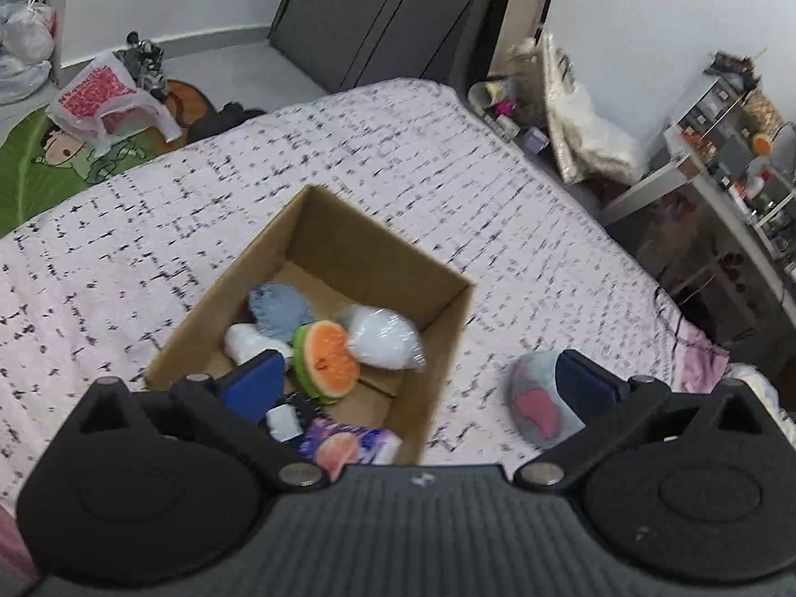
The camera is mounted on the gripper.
Query: Is the orange melon-slice plush at x=329, y=357 slimmer than 2 cm?
Result: no
Query: Where the patterned bed cover at x=148, y=240 is the reference, is the open cardboard box at x=365, y=240 right or left of it in the photo?
Result: right
Query: Down or up in the picture: which way must the patterned bed cover at x=148, y=240 go to end up at the purple packet?
Result: down
Query: The orange melon-slice plush at x=329, y=357 doesn't move. Which direction in the frame, up or down, does the patterned bed cover at x=148, y=240 have to travel to reach it?
Result: down
Query: Horizontally in the photo, is the path from the patterned bed cover at x=148, y=240 to the purple packet to the right or to the left?
Result: right
Query: Moving the patterned bed cover at x=148, y=240 horizontally to reach the grey-blue plush at x=279, y=309: right or left?
Result: right
